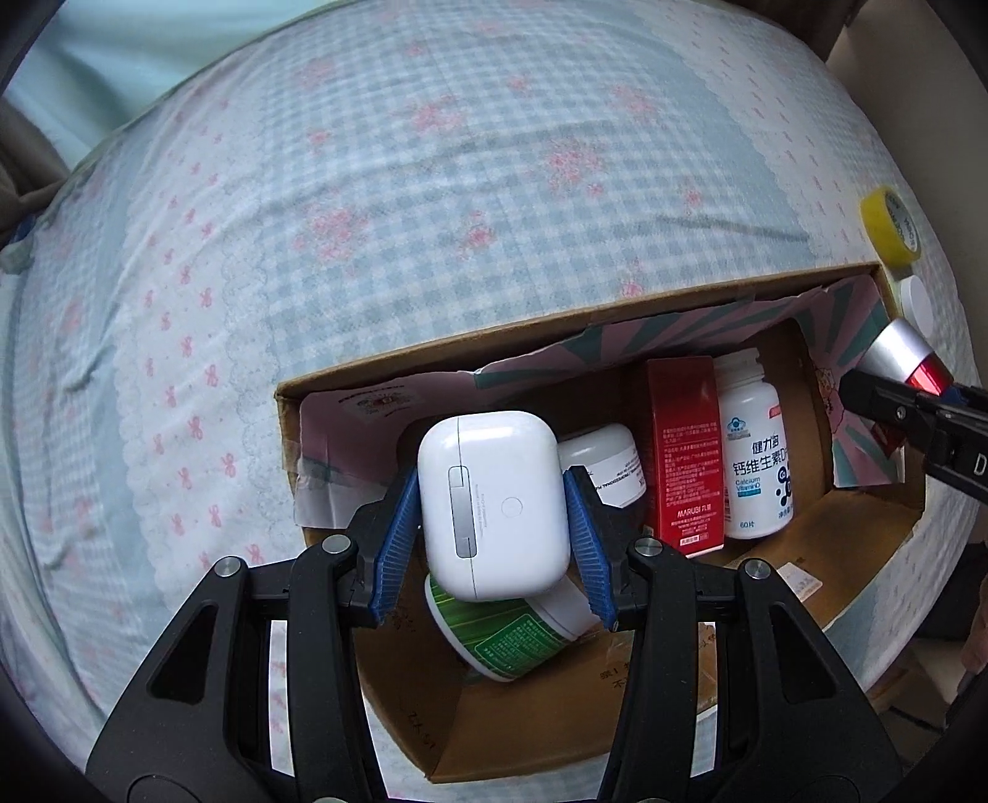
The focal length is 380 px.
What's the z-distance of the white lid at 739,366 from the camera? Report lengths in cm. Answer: 17.7 cm
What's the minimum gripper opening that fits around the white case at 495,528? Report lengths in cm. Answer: 4.0 cm
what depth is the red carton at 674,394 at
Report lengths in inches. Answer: 6.7 in
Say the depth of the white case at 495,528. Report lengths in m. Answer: 0.096 m
